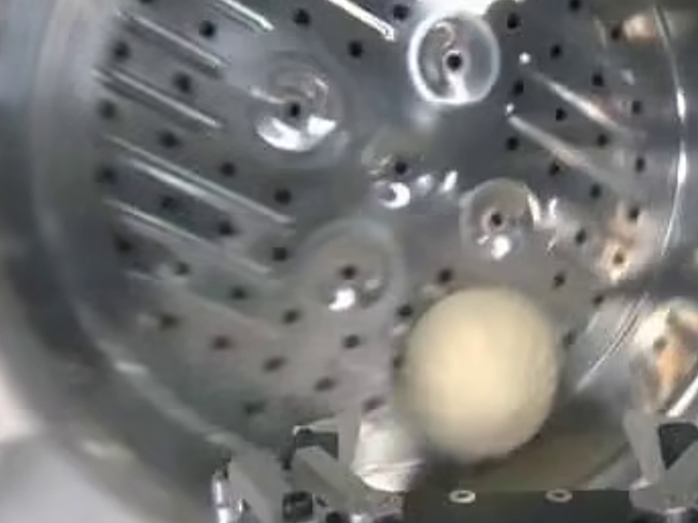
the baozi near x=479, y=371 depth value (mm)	272
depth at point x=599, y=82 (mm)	295
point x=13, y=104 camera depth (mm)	246
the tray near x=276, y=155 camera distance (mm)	287
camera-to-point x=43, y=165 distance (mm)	262
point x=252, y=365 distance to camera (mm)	301
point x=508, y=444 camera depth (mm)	277
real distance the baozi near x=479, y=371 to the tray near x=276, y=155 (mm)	123
